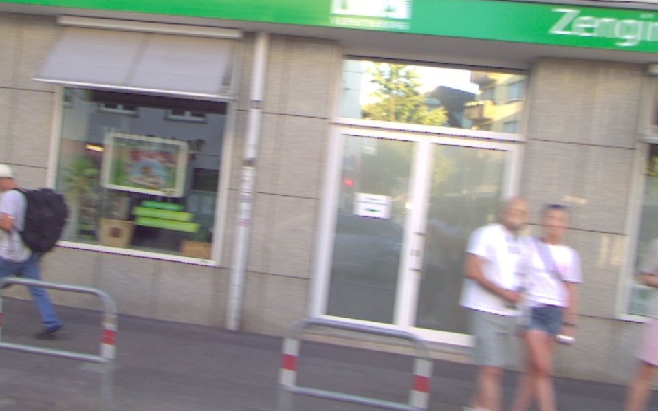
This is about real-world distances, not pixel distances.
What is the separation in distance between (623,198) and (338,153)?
3.05 metres

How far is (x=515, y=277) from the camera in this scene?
5.27 metres

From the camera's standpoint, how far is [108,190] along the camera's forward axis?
8.77 m

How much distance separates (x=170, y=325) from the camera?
744 cm

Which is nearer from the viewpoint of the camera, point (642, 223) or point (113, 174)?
point (642, 223)

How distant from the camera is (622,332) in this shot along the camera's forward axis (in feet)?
24.3

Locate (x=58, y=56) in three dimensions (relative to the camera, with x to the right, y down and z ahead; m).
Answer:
(-3.02, -1.60, 7.39)

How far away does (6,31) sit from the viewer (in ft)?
25.8

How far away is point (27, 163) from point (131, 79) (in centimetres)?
179

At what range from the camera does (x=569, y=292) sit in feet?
18.0

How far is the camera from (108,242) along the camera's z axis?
785 centimetres

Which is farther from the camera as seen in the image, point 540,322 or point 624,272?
point 624,272

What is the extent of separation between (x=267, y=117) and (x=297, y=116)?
338 millimetres

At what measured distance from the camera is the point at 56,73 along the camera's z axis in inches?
283

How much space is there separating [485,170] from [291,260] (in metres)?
2.39

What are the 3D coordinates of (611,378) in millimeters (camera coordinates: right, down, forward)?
(2958, 1762, 7376)

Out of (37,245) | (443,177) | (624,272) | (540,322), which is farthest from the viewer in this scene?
(443,177)

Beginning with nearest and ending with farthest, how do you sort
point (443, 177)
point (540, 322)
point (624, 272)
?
point (540, 322) → point (624, 272) → point (443, 177)

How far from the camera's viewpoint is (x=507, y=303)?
5.22 m

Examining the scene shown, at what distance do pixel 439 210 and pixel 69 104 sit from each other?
4.61 meters

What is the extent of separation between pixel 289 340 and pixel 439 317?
1764 millimetres

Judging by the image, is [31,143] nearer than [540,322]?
No

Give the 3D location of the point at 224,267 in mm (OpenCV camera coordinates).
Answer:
(-1198, 676, 7630)
